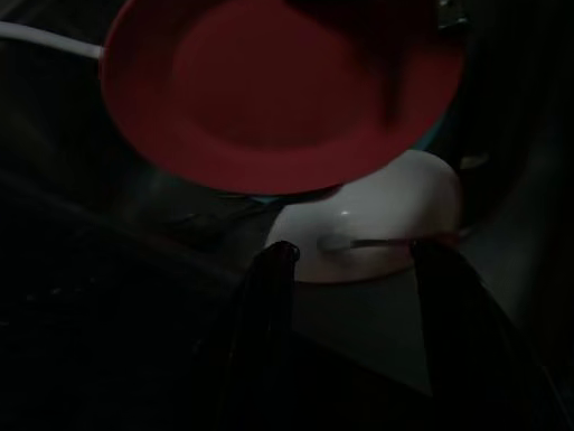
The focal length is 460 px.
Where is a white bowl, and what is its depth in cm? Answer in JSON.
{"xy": [373, 222], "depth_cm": 31.6}
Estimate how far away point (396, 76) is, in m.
0.283
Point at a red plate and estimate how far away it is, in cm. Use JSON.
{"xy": [284, 83], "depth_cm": 28.4}
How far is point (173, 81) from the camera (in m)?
0.262
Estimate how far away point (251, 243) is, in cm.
33.7
